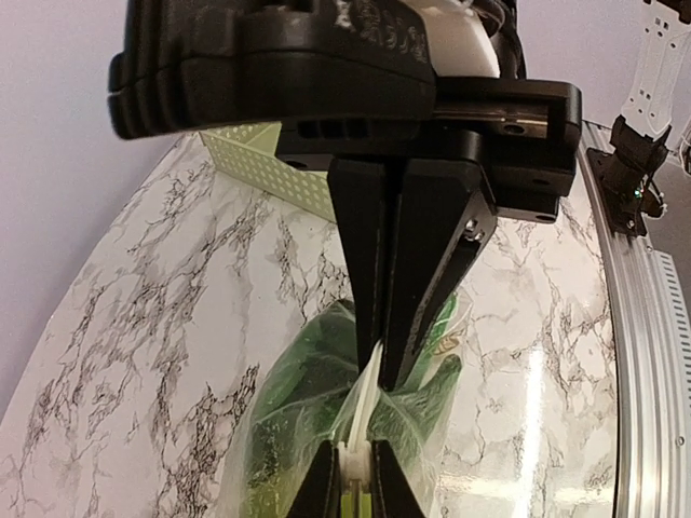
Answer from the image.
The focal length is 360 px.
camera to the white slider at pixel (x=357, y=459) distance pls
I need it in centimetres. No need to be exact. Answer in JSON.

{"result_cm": 9}

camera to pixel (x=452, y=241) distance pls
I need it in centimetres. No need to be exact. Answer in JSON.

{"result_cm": 10}

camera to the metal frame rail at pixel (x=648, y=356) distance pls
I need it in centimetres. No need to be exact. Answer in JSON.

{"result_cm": 32}

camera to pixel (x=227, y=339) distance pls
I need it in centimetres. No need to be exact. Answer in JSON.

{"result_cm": 36}

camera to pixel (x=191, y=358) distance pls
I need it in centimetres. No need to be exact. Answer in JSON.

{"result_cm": 35}

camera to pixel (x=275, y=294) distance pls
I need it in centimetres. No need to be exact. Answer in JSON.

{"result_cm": 39}

